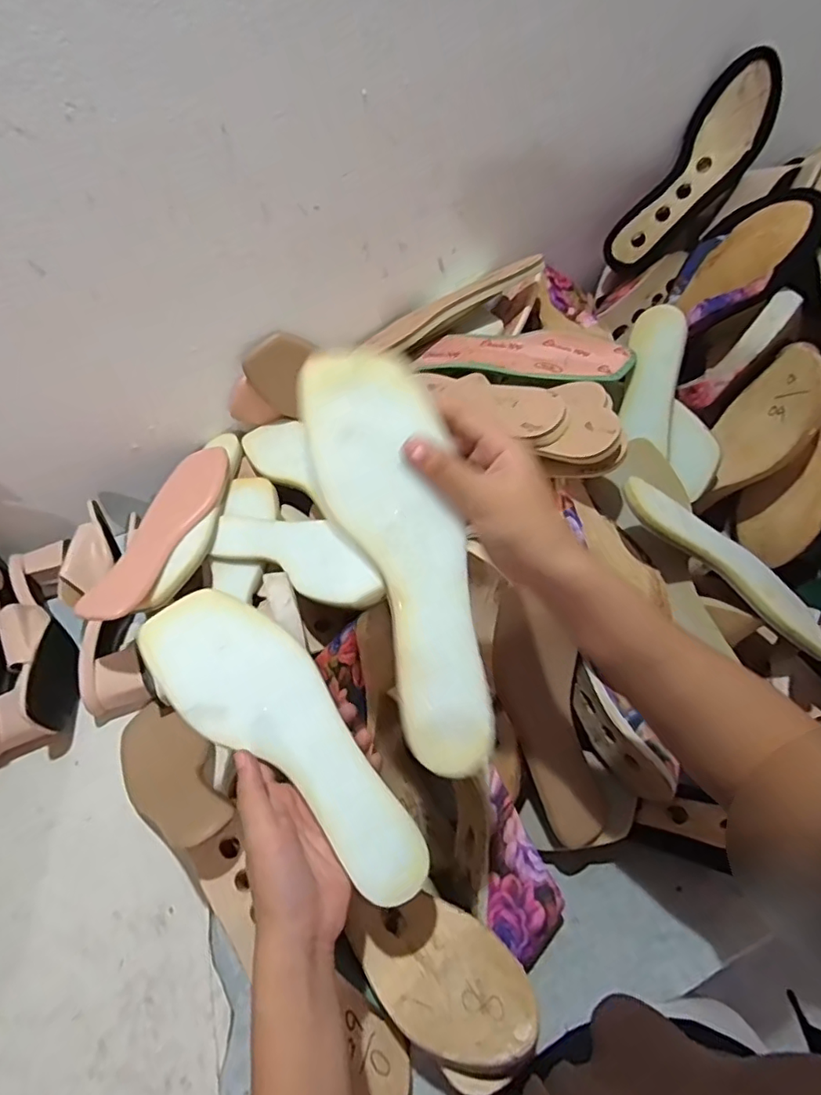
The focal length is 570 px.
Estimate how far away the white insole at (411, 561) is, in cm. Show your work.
Edges: (357, 348), (449, 778)
Real size ≈ 25.2 cm
Size in the image = √((449 − 357)² + (778 − 348)²) = 440 px
Depth = focal length × real size / size in the image = 570 × 25.2 / 440 = 32.6 cm
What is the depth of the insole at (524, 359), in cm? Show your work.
Edges: (418, 356), (634, 356)
Real size ≈ 21.8 cm
Size in the image = 634 − 418 = 216 px
Depth = focal length × real size / size in the image = 570 × 21.8 / 216 = 57.5 cm
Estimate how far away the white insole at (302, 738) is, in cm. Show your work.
Edges: (153, 616), (424, 889)
Real size ≈ 25.5 cm
Size in the image = √((424 − 153)² + (889 − 616)²) = 385 px
Depth = focal length × real size / size in the image = 570 × 25.5 / 385 = 37.8 cm
